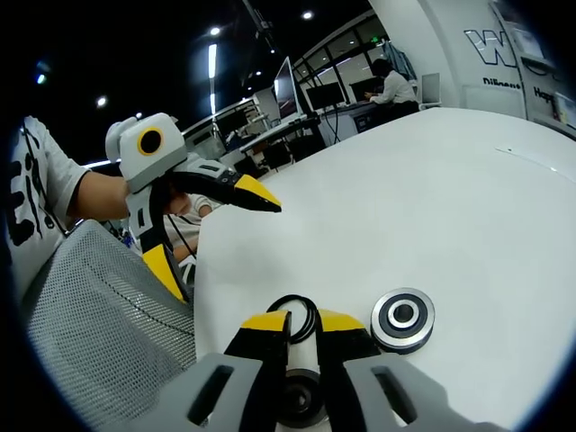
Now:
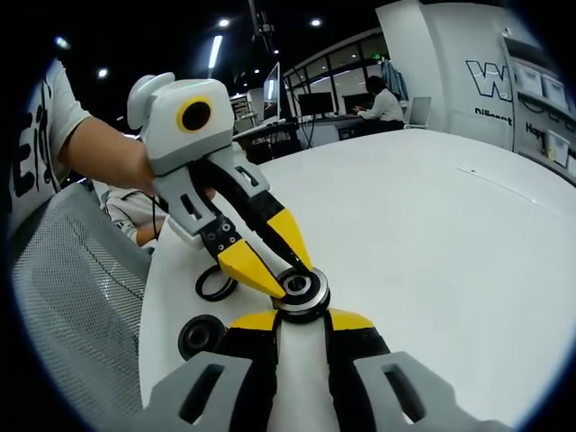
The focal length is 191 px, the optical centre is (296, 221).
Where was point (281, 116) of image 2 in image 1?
[301, 112]
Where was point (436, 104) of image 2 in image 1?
[444, 80]
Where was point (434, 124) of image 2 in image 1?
[447, 100]
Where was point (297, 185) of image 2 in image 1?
[344, 185]
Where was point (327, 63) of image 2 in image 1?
[327, 54]
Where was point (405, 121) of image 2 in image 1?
[418, 101]
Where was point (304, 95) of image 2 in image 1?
[311, 89]
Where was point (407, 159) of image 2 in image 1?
[444, 143]
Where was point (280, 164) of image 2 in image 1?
[313, 163]
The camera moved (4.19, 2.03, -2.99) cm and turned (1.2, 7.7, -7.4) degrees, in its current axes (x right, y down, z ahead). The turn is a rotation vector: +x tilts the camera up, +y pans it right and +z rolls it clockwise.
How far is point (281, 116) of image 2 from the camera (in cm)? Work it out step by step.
In image 1: (301, 112)
Lens distortion: too large to triangulate
Estimated depth ≈ 63.3 cm
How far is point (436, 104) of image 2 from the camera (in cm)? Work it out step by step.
In image 1: (444, 80)
Lens distortion: too large to triangulate
Estimated depth ≈ 134.1 cm
